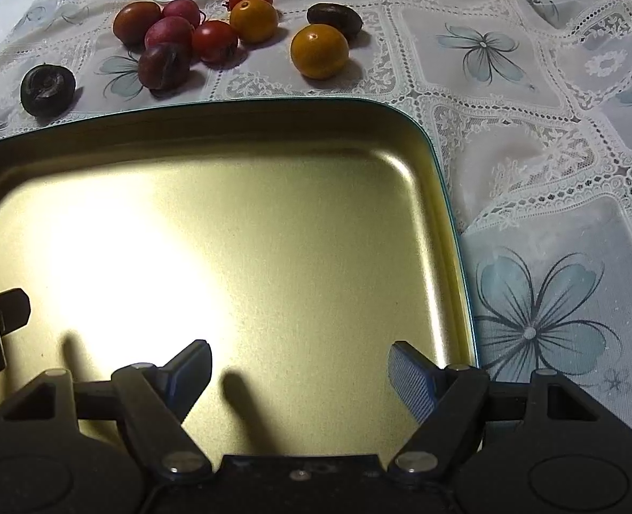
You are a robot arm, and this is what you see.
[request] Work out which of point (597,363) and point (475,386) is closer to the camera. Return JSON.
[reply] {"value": "point (475,386)"}
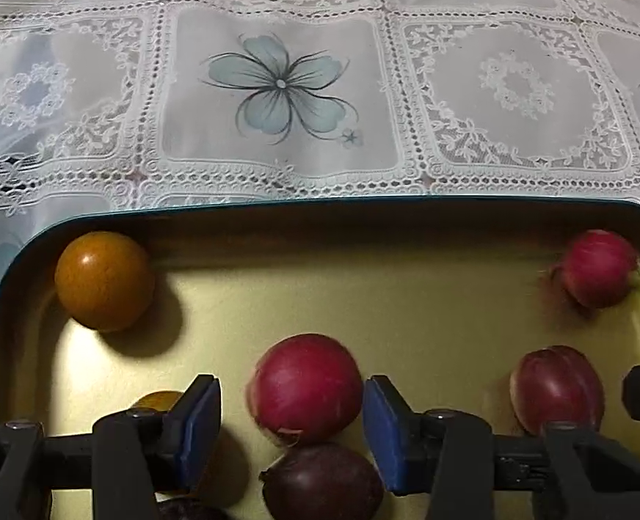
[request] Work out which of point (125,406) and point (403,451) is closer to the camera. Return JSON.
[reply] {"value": "point (403,451)"}
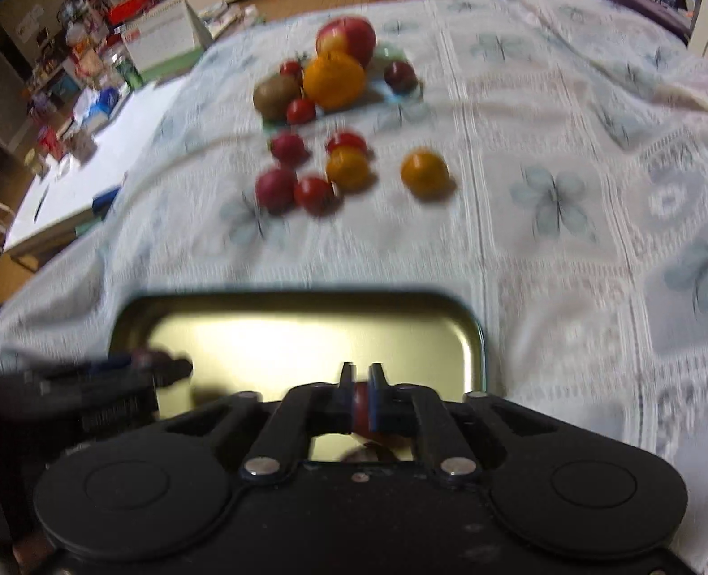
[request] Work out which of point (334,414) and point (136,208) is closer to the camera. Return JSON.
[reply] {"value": "point (334,414)"}
